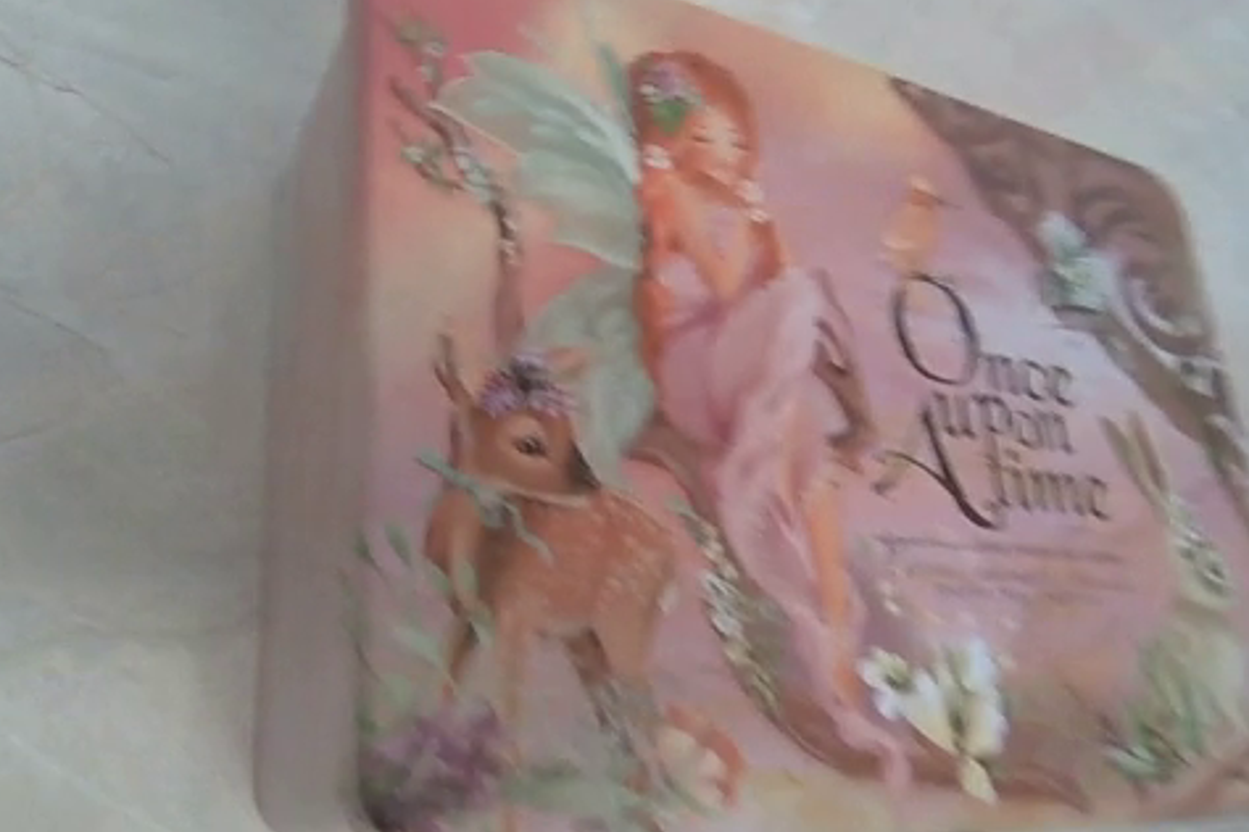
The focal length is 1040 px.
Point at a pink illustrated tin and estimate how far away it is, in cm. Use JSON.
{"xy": [762, 472], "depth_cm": 19.8}
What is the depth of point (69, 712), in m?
0.212
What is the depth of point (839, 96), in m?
0.242
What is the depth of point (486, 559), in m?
0.167
